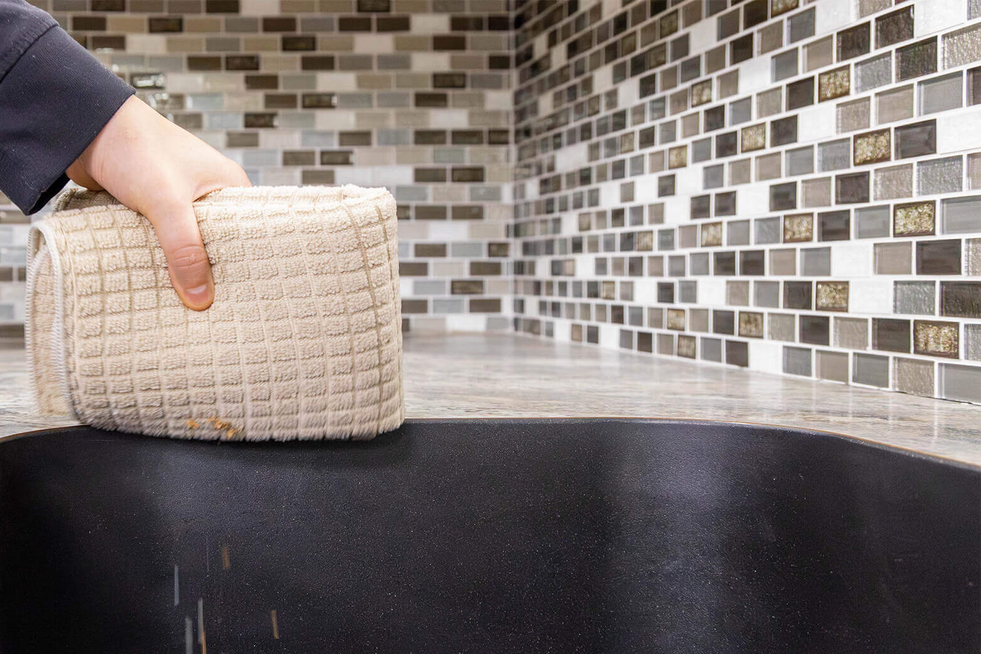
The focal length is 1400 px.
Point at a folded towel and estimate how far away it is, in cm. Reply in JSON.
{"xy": [237, 347], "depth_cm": 79.2}
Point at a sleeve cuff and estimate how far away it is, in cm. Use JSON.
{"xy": [41, 118], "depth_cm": 79.9}
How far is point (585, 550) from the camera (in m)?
0.854
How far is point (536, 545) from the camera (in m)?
0.851
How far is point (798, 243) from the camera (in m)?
1.076
